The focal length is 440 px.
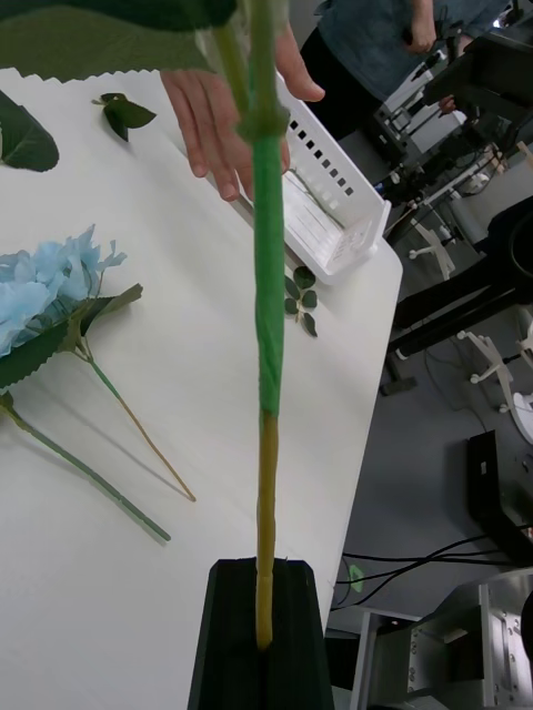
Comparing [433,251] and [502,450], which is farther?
[433,251]

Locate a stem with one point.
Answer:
(267, 366)

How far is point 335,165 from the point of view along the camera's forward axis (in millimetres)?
902

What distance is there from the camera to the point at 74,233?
1.628 feet

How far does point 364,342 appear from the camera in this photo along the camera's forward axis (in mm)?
843

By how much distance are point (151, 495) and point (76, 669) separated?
14.4cm

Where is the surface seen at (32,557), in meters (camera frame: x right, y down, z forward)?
(-0.180, 0.158, 0.336)

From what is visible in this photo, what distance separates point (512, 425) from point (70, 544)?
371.6cm

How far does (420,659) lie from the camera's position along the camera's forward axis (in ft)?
2.068

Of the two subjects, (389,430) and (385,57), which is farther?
(389,430)

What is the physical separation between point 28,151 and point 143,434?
0.346 metres

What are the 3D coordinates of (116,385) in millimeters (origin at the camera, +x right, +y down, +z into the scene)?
(-152, 31, 447)

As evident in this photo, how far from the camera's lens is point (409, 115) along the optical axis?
163.75 inches

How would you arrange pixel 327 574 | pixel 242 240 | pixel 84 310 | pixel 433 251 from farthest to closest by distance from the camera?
1. pixel 433 251
2. pixel 242 240
3. pixel 327 574
4. pixel 84 310

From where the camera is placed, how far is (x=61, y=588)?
1.113 ft

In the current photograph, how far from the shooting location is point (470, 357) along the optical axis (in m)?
3.431

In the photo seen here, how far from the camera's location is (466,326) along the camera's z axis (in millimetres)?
2331

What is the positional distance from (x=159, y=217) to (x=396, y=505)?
5.909 ft
